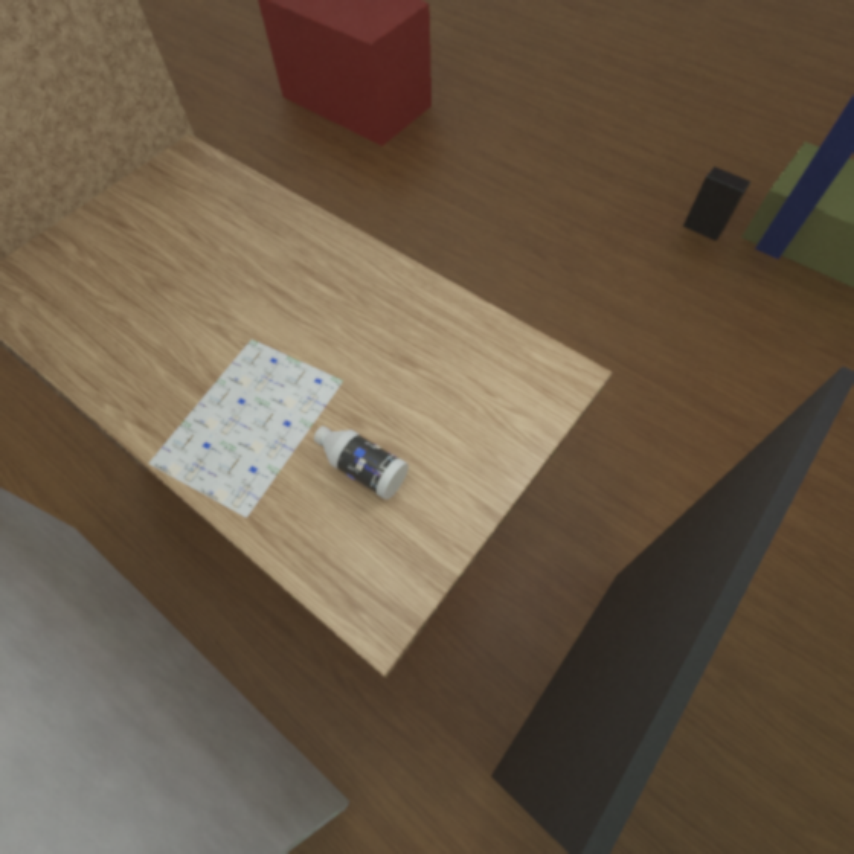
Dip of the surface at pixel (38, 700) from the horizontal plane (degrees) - 90 degrees
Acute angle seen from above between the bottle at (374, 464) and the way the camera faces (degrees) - 53 degrees
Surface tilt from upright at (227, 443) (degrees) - 90 degrees
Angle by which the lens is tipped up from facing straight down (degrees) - 28 degrees
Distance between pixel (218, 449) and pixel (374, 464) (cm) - 29.6 cm
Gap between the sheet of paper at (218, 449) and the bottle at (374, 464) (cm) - 4.2 cm
